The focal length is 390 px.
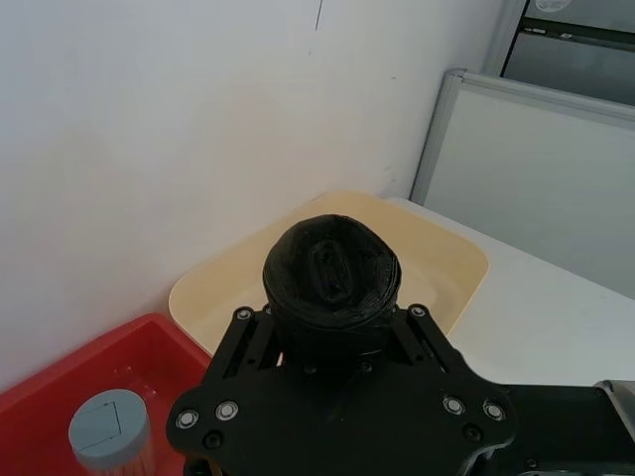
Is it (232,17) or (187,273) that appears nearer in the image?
(232,17)

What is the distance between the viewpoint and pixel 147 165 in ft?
1.058

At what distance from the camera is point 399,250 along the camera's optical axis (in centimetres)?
60.9

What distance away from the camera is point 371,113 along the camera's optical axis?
59.8 centimetres

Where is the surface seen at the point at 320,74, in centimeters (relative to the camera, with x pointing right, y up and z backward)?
(0.5, 19.2, -45.3)

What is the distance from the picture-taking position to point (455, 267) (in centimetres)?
55.3

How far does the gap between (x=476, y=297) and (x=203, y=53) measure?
1.530 ft

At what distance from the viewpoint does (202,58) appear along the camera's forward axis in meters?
0.318

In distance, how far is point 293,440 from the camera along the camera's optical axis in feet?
0.314

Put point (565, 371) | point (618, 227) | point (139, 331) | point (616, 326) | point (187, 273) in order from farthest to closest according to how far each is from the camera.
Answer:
point (618, 227) → point (616, 326) → point (565, 371) → point (187, 273) → point (139, 331)

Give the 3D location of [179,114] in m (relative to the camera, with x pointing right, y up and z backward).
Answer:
(-0.115, 0.104, -0.325)

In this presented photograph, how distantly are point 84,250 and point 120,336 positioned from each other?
0.091 meters

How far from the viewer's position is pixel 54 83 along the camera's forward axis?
0.789 ft

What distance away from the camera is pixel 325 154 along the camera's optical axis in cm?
54.7

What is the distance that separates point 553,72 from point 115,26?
40.86 inches

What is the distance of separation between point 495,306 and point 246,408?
0.521 m

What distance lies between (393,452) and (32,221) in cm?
28.5

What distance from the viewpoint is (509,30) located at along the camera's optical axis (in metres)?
0.953

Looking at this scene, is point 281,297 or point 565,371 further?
point 565,371

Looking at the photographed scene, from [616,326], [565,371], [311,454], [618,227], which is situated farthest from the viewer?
[618,227]

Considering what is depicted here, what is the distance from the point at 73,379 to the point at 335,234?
1.041 feet

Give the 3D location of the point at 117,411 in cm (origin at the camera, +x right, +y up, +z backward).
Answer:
(-14.3, -12.3, -27.8)

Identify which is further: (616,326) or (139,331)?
(616,326)
